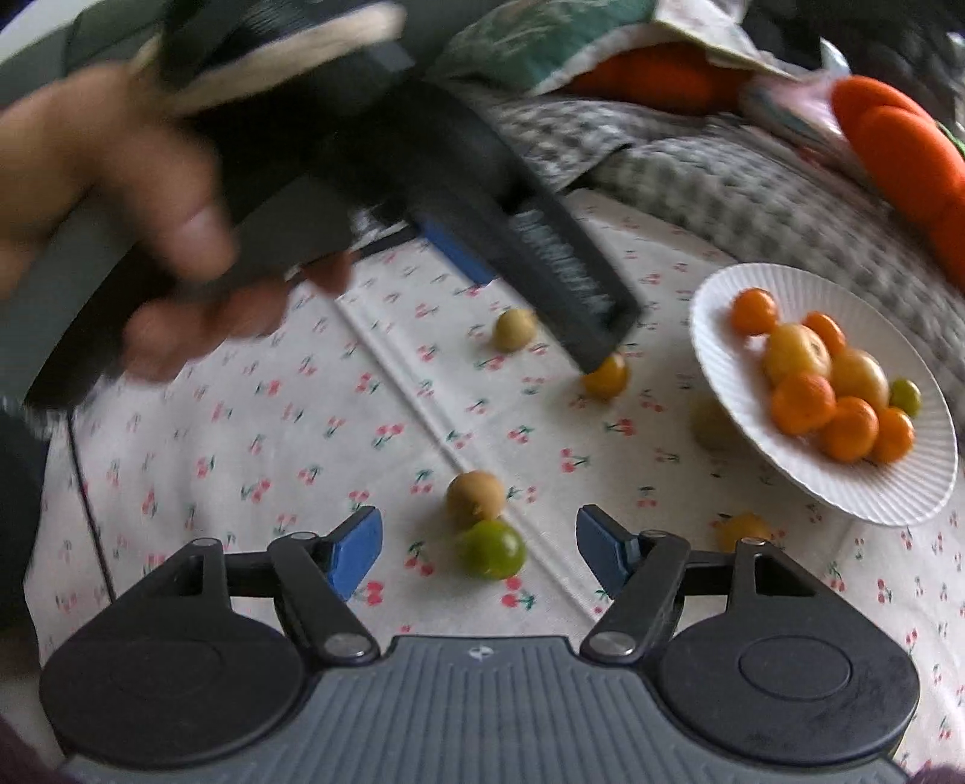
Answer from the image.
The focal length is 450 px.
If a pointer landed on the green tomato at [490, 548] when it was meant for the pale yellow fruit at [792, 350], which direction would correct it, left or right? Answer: right
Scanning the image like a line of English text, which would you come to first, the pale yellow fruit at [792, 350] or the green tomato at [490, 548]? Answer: the green tomato
